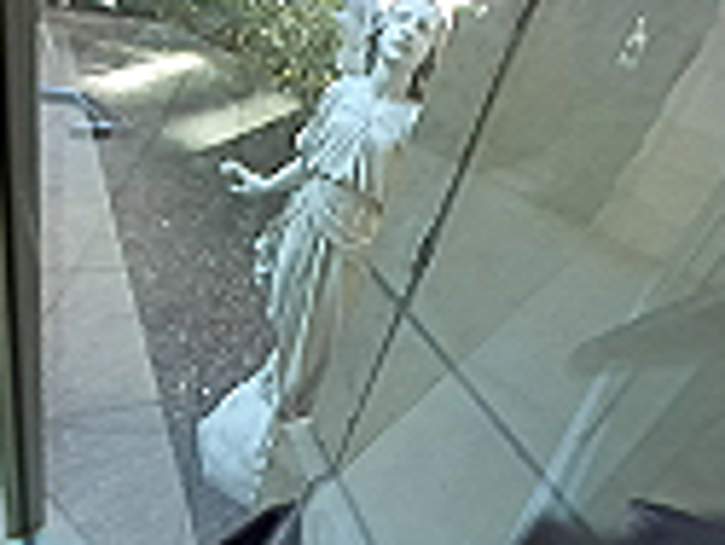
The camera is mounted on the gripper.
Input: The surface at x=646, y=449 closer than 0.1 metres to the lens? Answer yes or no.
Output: no
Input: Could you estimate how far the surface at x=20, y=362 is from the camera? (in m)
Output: 0.93 metres
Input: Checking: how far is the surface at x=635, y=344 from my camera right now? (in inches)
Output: 8 inches
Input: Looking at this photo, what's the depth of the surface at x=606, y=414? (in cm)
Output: 23 centimetres
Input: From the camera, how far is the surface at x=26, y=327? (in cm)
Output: 89 centimetres
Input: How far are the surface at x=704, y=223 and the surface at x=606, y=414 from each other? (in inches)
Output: 4 inches
